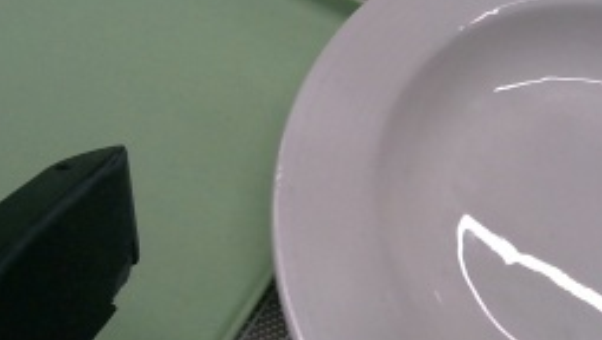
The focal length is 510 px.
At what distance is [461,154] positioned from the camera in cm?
18.3

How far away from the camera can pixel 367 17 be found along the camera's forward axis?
0.596 feet

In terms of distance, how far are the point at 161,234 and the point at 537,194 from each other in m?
0.14

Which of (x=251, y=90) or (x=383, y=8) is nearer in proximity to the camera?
(x=383, y=8)

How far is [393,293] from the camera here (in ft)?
0.51

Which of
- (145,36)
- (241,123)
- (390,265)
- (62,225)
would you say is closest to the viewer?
(62,225)

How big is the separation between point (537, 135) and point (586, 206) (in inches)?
1.18

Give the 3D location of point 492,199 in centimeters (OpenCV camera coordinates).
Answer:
(6.7, 1.0, 17.7)

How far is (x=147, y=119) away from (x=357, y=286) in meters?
0.12

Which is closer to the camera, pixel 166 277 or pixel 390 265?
pixel 390 265

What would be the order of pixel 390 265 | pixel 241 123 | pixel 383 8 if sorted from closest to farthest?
pixel 390 265, pixel 383 8, pixel 241 123

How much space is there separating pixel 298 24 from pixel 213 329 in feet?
0.42

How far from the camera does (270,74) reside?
0.22 metres

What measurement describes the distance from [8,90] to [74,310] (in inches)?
7.43

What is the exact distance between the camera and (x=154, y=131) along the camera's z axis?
0.21 metres

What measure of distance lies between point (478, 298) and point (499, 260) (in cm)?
1.5

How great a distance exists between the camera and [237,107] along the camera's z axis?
0.696 feet

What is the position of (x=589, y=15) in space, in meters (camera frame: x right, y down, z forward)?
(0.108, -0.058, 0.181)

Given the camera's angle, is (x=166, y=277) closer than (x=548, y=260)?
No

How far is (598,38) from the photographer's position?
18.3cm

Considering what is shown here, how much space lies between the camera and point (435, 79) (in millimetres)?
182

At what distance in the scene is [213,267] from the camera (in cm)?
18.9

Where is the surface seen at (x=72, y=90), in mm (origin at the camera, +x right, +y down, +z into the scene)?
(-98, -34, 225)
